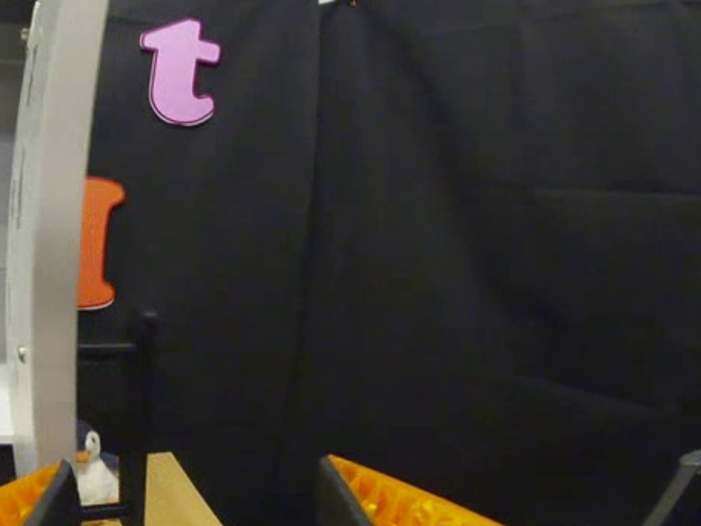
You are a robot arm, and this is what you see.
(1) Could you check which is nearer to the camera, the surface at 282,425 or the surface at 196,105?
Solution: Pretty sure it's the surface at 196,105.
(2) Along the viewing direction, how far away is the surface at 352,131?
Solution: The camera is 1.100 m from the surface at 352,131.
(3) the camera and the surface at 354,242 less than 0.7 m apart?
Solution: No.
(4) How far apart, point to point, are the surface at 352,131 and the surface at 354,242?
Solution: About 0.283 m.
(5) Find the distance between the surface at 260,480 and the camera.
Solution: 1.205 m from the camera.
